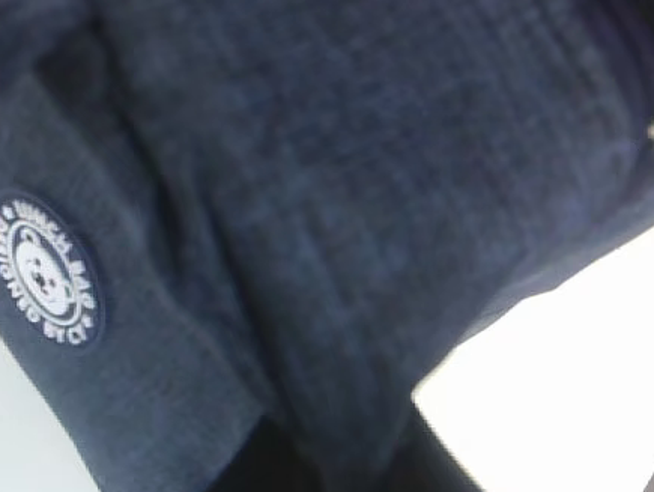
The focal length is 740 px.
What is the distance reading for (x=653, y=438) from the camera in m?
0.313

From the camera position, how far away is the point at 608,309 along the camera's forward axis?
1.033 ft

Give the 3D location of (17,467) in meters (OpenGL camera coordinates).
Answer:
(-0.099, -0.070, -0.240)

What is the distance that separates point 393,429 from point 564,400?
229 millimetres

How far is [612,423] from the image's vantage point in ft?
1.010

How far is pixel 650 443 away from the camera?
0.312 metres

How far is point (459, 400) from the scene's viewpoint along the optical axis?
0.946 ft

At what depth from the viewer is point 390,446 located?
91mm

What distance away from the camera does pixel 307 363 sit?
106mm

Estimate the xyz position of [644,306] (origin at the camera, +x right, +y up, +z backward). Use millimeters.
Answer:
(136, -26, -321)

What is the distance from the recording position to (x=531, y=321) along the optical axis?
0.995 ft

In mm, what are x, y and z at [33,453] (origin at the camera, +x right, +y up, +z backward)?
(-94, -67, -242)

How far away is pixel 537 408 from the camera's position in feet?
0.979

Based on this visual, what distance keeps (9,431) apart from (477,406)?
0.550 ft
